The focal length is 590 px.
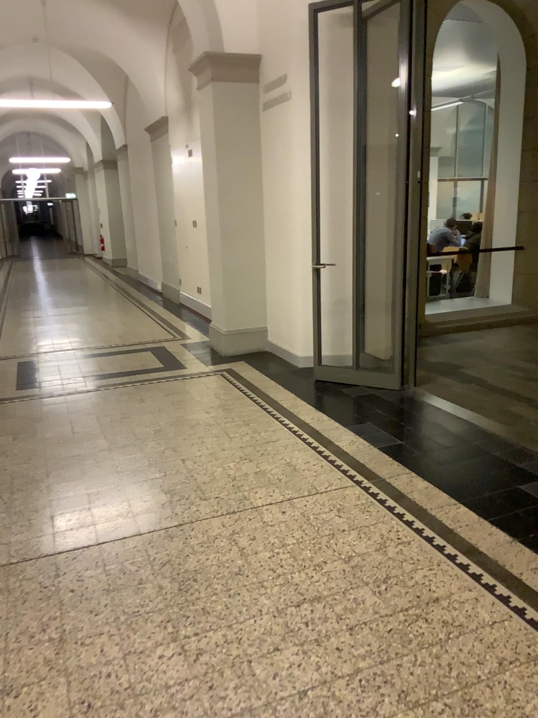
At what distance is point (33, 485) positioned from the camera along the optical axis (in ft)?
11.4

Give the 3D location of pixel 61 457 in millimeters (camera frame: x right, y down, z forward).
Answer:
(-1342, 690, 3854)

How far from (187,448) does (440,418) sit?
1840 mm

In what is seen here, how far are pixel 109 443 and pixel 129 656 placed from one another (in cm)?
209

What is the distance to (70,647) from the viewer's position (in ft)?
7.09

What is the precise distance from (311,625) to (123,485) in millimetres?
1579

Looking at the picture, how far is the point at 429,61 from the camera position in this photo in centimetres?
453

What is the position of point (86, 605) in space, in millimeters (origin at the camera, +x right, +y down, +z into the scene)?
(-730, 1026, 2387)

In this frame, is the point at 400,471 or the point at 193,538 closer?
the point at 193,538

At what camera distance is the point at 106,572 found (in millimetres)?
2605

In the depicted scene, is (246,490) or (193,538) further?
(246,490)

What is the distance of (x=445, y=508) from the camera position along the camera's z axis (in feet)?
10.0

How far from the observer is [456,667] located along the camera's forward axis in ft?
6.61

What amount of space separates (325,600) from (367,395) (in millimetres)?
2675

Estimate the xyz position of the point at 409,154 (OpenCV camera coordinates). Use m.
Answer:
(1.11, -1.54, 4.64)

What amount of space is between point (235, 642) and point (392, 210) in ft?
12.0

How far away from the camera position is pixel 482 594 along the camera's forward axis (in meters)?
2.37

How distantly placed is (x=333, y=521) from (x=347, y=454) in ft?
2.79

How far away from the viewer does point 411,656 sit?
2.07 m

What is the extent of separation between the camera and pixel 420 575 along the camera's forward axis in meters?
2.51
